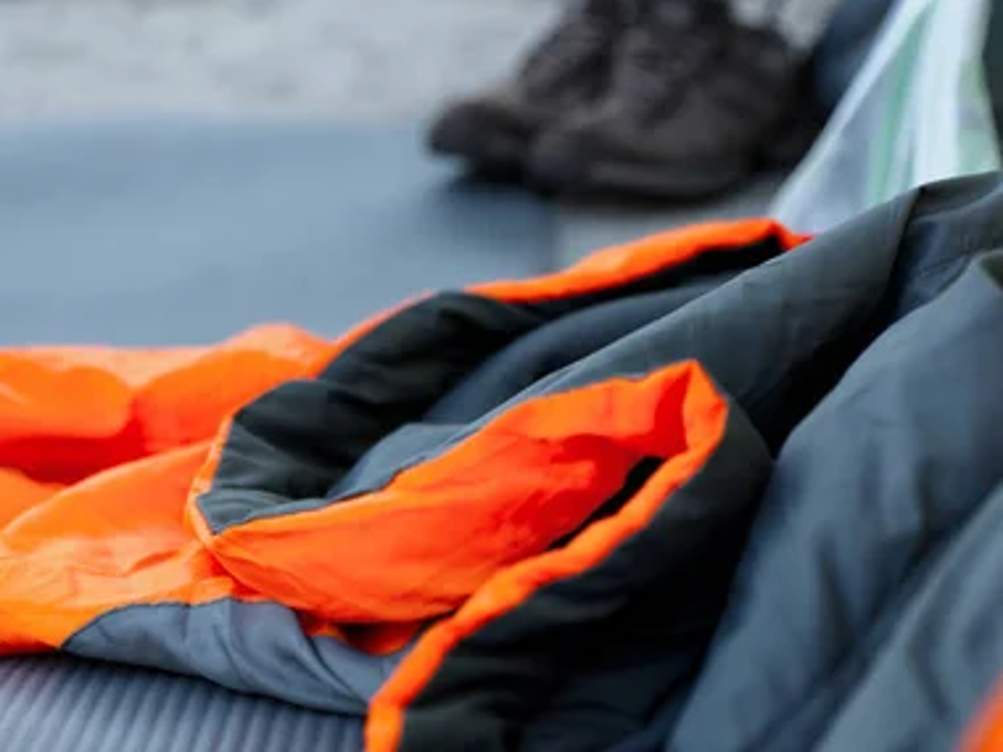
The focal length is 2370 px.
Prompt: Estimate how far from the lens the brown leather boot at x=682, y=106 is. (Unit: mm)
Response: Around 2032 mm.

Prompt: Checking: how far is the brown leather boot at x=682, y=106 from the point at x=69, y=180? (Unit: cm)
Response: approx 53.9 cm

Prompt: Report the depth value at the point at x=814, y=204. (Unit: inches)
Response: Maybe 69.6 in.

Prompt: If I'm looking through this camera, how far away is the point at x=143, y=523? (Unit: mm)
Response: 1391 mm, roughly.

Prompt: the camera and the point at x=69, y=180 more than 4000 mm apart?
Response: no

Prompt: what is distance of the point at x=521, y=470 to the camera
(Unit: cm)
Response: Close to 123.9 cm.

